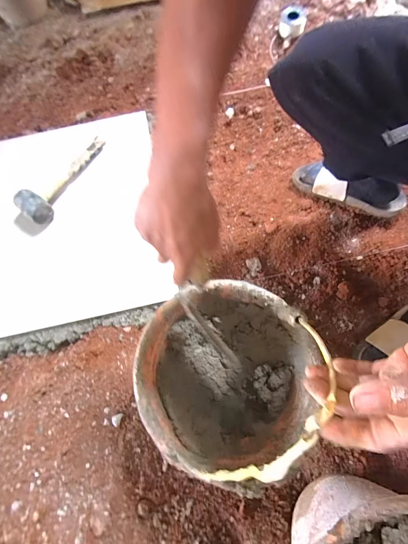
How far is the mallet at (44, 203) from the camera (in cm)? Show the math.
Edge pixels: (98, 136), (36, 224)
Physical span ≈ 28.7 cm
Span in the image = sqrt((98 - 36)^2 + (224 - 136)^2) = 108 px
Focal length ≈ 260 px
Depth = focal length * physical span / span in the image = 260 * 28.7 / 108 = 69.1 cm
